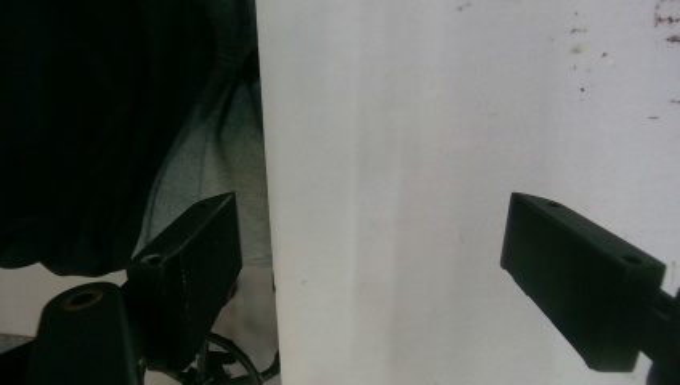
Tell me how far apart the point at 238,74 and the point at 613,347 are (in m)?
0.357

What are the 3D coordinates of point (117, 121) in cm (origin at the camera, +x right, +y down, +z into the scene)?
(-17.1, -5.5, 26.7)

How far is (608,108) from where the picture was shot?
0.635ft

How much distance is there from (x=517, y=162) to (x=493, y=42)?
7.0cm

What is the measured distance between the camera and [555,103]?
19.6 centimetres

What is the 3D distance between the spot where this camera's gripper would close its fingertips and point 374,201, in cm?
10.1

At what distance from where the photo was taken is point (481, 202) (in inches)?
8.11

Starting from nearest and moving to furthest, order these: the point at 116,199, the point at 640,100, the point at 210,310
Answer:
the point at 210,310, the point at 640,100, the point at 116,199

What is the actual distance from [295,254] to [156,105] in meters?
0.179

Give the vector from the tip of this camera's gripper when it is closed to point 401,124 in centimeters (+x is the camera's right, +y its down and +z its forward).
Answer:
(2.8, -4.7, 9.4)

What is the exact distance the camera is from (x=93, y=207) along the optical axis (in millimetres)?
290

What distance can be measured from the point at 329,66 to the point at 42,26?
186mm

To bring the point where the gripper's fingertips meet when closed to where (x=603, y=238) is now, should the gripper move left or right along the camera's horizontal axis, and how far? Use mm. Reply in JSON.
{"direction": "right", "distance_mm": 46}

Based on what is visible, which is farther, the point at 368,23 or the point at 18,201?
the point at 18,201

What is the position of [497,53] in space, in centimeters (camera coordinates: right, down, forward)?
(9.0, -7.9, 19.7)

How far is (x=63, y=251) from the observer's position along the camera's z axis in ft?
0.997

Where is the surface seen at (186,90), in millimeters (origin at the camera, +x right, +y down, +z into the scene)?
(-136, -90, 310)

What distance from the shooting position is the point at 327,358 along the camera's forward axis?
8.87 inches

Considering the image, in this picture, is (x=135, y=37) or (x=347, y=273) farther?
(x=135, y=37)

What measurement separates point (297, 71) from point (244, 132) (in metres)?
0.140

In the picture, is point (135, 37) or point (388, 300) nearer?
point (388, 300)

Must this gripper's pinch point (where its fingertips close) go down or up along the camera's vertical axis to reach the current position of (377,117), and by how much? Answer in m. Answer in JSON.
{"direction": "up", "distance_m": 0.051}

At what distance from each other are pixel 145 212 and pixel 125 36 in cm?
14.7

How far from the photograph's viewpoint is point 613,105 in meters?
0.193

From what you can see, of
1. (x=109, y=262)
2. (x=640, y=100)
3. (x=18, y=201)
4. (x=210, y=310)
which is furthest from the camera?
(x=109, y=262)

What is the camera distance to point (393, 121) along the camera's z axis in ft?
0.679

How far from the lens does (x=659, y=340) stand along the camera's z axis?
0.063m
